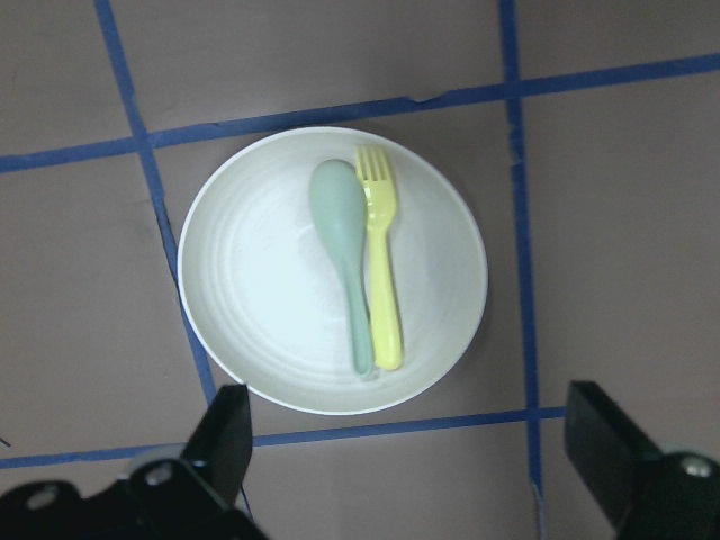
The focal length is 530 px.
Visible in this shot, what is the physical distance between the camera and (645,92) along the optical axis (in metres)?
0.32

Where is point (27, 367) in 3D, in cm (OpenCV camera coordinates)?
(-25.5, 7.4, 39.2)

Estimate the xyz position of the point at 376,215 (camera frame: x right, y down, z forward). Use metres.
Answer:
(0.005, -0.034, 0.336)

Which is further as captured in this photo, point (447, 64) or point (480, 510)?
point (480, 510)

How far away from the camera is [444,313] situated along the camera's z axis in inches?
14.76

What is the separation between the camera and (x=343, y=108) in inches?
12.99

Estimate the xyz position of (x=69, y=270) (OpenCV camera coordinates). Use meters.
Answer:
(-0.209, 0.002, 0.366)

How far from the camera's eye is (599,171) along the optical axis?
339 mm

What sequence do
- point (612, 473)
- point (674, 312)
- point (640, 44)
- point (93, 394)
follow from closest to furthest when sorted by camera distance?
point (612, 473) < point (640, 44) < point (674, 312) < point (93, 394)

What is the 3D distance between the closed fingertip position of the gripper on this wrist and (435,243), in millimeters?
209

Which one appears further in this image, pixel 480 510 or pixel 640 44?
pixel 480 510

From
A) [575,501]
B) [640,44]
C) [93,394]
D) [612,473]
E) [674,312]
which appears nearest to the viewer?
[612,473]

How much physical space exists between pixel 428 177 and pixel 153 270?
19.9cm

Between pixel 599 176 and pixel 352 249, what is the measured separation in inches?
6.54

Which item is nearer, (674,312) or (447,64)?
(447,64)

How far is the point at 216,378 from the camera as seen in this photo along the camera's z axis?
39.5 centimetres

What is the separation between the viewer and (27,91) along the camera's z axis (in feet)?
1.07

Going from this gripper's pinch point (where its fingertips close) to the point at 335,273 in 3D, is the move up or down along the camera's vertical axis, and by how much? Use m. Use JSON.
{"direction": "up", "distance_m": 0.035}

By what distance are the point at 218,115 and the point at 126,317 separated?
161mm

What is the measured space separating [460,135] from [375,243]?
87mm

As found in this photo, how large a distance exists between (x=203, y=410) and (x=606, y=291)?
31.0 cm

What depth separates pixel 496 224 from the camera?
1.155 feet

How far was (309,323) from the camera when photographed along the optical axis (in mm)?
379

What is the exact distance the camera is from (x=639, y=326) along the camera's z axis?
1.230 ft

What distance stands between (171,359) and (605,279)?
316 millimetres

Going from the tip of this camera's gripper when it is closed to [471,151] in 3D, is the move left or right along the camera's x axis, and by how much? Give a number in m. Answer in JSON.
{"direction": "right", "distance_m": 0.054}

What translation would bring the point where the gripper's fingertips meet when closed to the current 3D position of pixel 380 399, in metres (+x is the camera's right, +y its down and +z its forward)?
(-0.003, 0.055, 0.214)
